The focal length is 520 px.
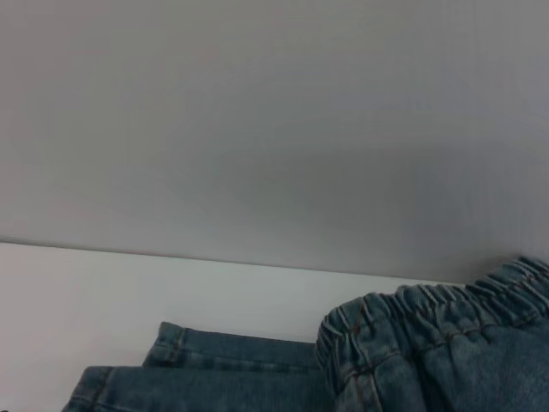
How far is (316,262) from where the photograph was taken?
37.0cm

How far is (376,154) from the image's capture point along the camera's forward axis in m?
0.279

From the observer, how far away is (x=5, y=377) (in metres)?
0.389

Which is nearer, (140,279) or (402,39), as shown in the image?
(402,39)

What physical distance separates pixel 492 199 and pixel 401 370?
10.6cm

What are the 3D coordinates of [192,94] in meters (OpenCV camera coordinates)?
(-0.049, -0.062, 0.289)

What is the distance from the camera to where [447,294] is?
0.269 m

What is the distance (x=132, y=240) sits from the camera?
0.432 meters

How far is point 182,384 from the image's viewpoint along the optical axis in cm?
33.0

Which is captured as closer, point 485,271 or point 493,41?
point 493,41

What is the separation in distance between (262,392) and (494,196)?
0.575ft

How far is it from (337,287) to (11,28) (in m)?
0.256

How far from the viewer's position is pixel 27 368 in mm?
388

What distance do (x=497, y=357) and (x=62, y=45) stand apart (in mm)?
275

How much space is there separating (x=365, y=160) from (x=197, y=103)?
99mm

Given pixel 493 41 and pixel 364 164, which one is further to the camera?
pixel 364 164

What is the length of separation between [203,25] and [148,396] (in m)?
0.225

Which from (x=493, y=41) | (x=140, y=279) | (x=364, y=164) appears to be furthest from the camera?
(x=140, y=279)

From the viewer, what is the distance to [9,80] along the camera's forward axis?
331mm

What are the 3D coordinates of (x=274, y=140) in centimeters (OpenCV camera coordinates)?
(-0.3, -3.8, 29.6)

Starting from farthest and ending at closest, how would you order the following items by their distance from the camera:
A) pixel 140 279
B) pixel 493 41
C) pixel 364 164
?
pixel 140 279 → pixel 364 164 → pixel 493 41

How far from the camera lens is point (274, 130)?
290 mm

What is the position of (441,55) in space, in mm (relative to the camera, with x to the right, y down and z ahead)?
(69, -65, 223)
